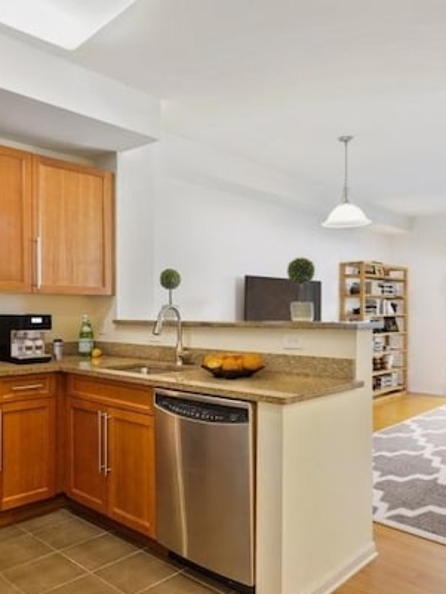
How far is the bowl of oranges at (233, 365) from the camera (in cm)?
245.5
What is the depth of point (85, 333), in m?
3.623
